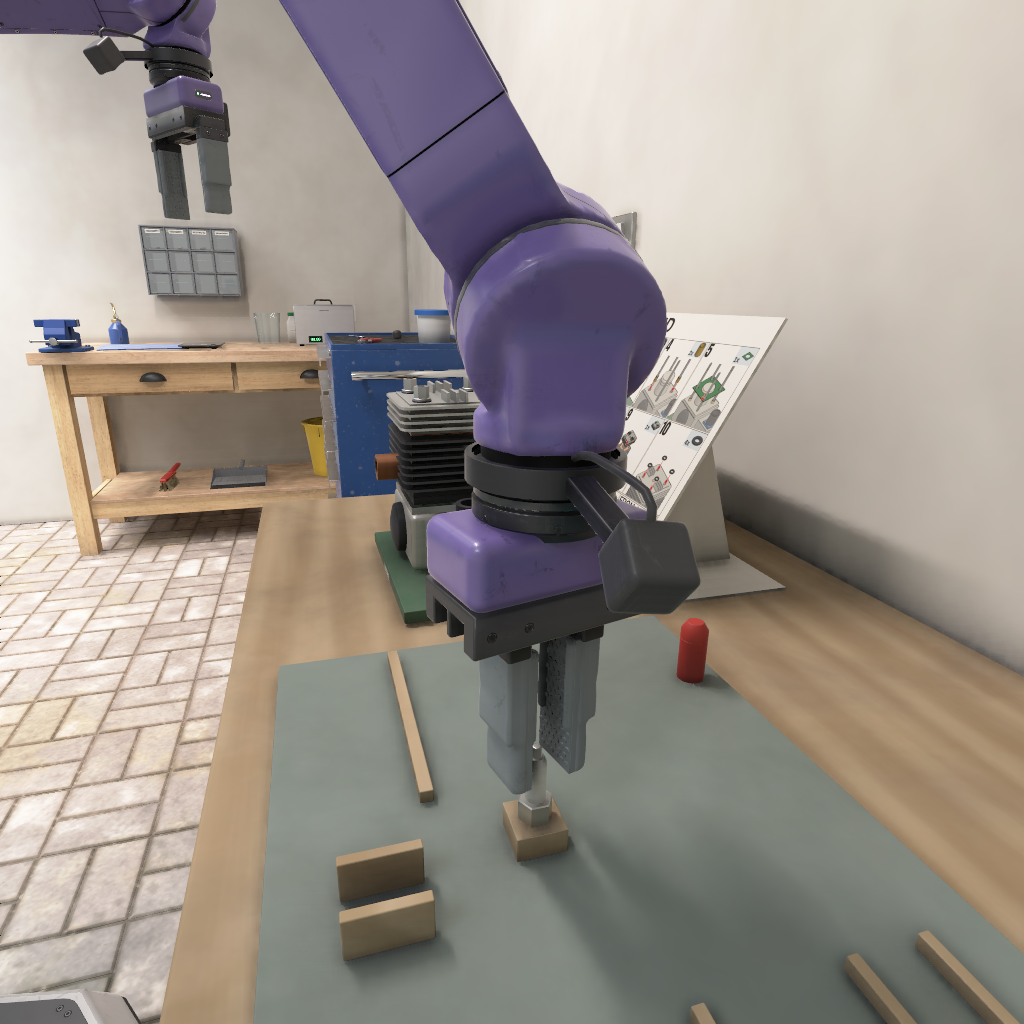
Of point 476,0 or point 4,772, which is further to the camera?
point 476,0

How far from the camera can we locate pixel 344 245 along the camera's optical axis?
336.0 cm

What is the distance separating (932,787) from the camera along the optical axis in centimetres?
39.9

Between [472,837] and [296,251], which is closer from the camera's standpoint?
[472,837]

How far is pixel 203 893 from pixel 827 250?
30.07 inches

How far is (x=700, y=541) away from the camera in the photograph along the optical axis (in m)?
0.724

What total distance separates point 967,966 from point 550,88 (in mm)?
1555

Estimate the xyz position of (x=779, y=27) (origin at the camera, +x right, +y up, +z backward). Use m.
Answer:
(0.298, 0.540, -0.735)

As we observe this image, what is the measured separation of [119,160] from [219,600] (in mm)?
2098

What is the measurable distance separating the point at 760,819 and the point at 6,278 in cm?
379.7

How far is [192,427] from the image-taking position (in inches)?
134.21

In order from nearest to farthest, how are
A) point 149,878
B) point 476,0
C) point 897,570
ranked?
point 897,570, point 149,878, point 476,0

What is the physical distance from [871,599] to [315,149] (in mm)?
3405

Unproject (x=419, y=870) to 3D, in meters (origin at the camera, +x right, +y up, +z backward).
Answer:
(-0.044, -0.171, -0.316)

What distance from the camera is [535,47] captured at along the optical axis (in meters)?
1.454

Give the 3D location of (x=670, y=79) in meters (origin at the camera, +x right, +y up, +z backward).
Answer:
(0.229, 0.624, -0.952)

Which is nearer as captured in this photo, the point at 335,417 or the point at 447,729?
the point at 447,729

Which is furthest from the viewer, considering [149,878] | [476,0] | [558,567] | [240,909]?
[476,0]

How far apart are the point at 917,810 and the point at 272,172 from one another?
3605 millimetres

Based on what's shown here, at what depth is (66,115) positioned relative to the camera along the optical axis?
2.891 m

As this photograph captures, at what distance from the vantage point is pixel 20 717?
179.9cm

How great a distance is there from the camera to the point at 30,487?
3279mm

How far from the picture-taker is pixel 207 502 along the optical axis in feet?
9.885
